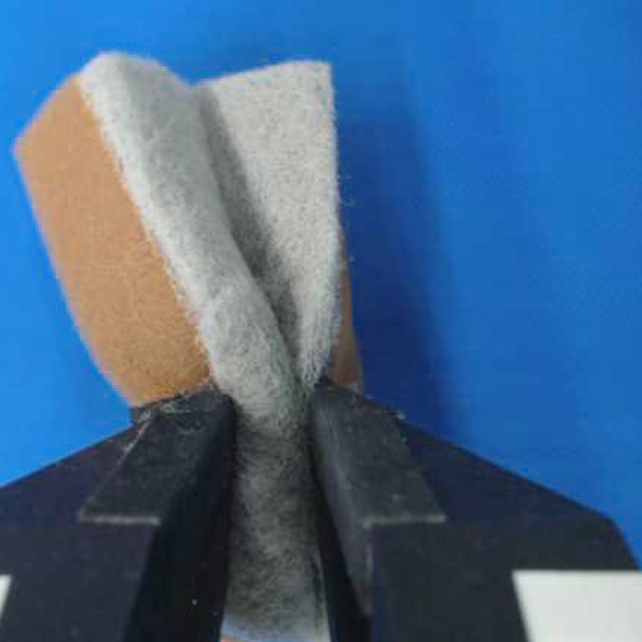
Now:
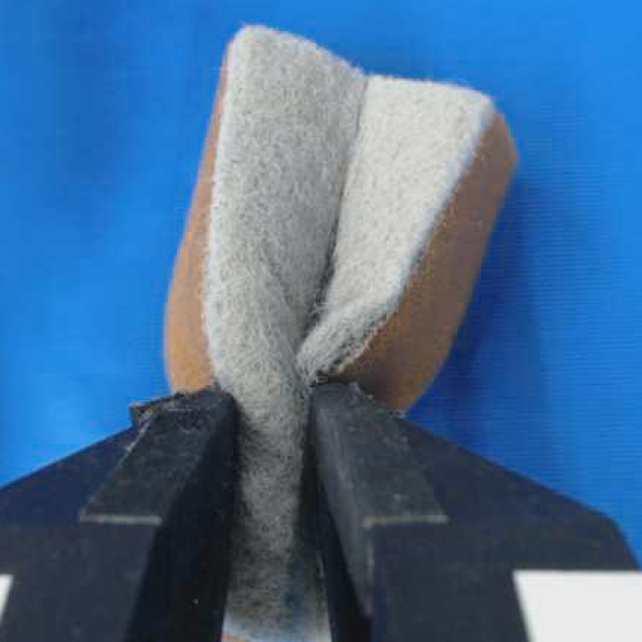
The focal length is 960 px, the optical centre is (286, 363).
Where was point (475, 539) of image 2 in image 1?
on the gripper
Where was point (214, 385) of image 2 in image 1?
moved
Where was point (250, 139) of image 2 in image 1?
moved
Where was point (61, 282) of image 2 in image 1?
out of view
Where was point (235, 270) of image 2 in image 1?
moved
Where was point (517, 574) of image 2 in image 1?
on the gripper
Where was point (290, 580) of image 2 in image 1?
moved
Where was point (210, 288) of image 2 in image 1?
moved
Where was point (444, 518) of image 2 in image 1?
on the gripper
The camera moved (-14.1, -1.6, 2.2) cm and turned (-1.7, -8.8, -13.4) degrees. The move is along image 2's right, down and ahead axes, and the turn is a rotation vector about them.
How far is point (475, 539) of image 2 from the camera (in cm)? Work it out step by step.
Match in image 1: it moves with the camera, so can't triangulate
Estimated depth ≈ 8.2 cm
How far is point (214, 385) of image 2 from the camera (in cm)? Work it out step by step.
Match in image 1: it moved, so can't triangulate
Estimated depth ≈ 15.3 cm
